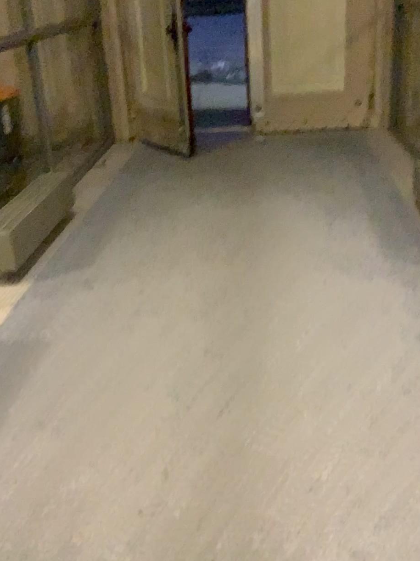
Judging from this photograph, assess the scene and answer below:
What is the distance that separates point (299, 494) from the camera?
211 centimetres

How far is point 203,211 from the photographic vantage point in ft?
14.7

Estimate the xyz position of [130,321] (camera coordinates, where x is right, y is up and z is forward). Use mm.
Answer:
(-344, -180, 3180)

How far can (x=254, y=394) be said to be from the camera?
261cm

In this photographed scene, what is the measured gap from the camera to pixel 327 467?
222 centimetres

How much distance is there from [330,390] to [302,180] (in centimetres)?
258

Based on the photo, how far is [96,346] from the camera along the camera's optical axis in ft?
9.85

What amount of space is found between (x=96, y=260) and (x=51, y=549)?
2069 millimetres

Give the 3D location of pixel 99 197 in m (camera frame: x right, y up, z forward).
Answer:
(-0.74, 0.55, 4.88)

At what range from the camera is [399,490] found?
2.10m

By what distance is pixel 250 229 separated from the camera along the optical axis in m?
4.14

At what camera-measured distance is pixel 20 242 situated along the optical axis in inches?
150

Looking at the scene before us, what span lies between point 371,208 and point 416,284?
1.09 m

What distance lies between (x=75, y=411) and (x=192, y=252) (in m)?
1.47

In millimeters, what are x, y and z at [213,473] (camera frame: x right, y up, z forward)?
(10, -583, 2222)

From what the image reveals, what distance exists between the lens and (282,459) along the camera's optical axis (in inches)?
89.1
